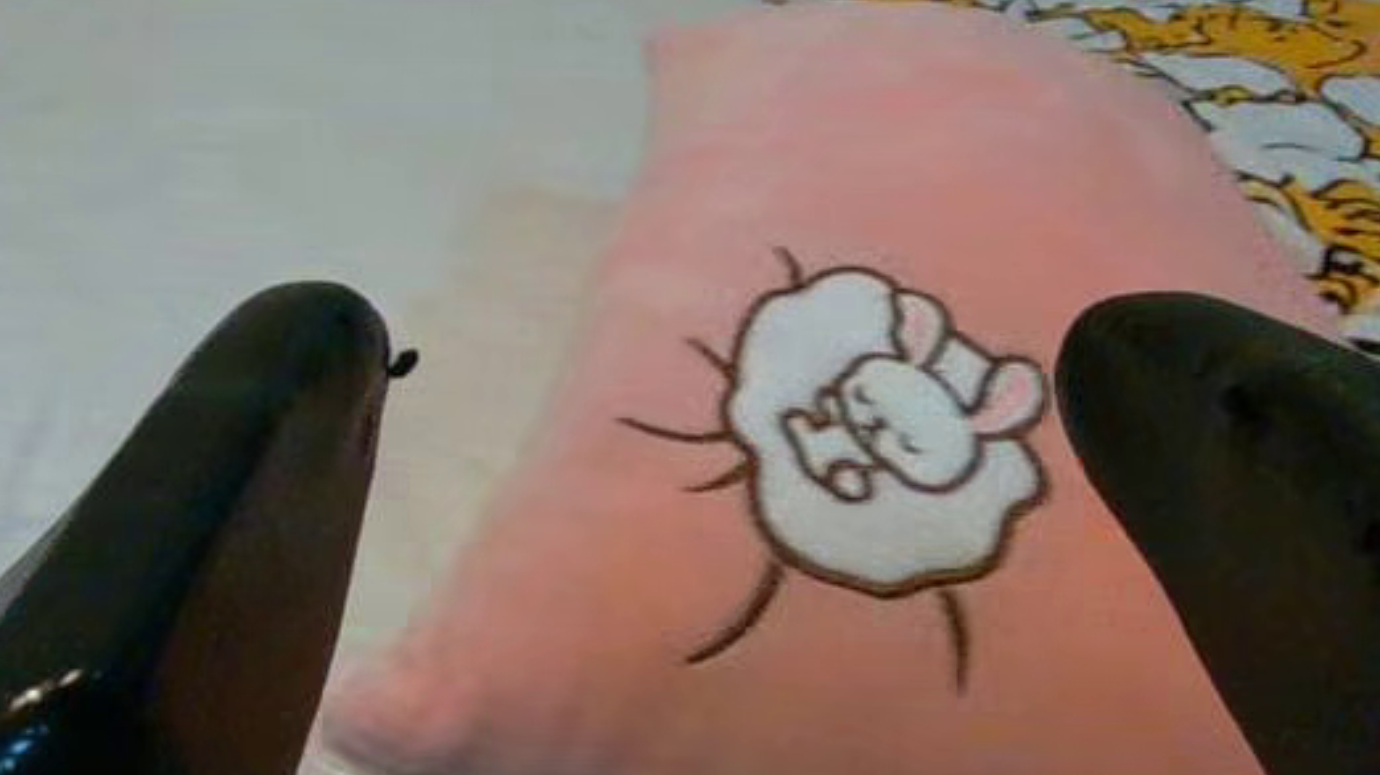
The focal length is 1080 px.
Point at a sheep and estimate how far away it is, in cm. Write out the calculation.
Pixel: (873, 435)
Opposite edges: (729, 357), (1015, 517)
Apparent size = √((1015 - 729)² + (517 - 357)²) = 328 px
Real size ≈ 6.9 cm
Distance from the camera = focal length · real size / apparent size = 1080 · 6.9 / 328 = 22.7 cm
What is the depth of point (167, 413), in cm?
7.4
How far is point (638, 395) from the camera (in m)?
0.242
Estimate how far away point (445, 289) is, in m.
0.476
